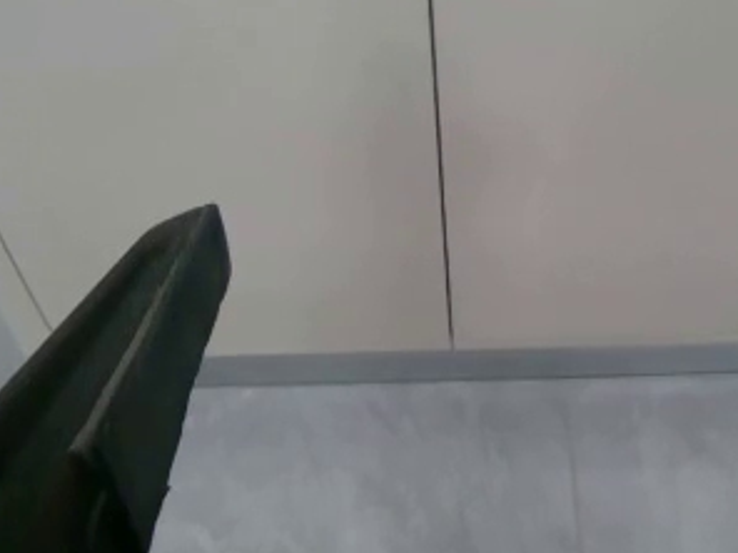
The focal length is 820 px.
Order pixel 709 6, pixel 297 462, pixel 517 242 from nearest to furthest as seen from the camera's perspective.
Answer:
pixel 709 6
pixel 517 242
pixel 297 462

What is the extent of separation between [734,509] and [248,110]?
62.7 cm

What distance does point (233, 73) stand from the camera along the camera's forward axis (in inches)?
24.92

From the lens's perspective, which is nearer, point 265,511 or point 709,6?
point 709,6

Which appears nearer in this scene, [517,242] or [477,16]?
[477,16]

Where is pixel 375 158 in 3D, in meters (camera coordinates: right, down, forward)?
(0.006, -0.101, 0.683)

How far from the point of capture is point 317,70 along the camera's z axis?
24.64 inches

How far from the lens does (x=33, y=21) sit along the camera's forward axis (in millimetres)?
613

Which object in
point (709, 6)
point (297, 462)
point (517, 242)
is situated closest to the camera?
point (709, 6)

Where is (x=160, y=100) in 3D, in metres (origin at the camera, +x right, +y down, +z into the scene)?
(-0.163, -0.140, 0.654)

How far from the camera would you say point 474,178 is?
2.266ft

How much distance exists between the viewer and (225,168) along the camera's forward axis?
27.53 inches

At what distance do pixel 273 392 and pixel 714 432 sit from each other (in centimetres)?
51.7

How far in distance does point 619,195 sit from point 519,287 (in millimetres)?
145

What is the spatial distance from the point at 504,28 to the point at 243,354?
51.7cm

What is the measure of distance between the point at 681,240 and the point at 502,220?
0.570 feet

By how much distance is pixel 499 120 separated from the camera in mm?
647

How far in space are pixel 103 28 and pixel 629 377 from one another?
66.5 centimetres

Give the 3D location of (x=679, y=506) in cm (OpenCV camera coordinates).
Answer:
(32.7, 24.4, 81.2)

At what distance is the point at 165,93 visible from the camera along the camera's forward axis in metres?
0.650

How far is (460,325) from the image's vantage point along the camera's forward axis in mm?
829

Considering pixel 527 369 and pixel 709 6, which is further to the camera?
pixel 527 369

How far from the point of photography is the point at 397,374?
96.1cm
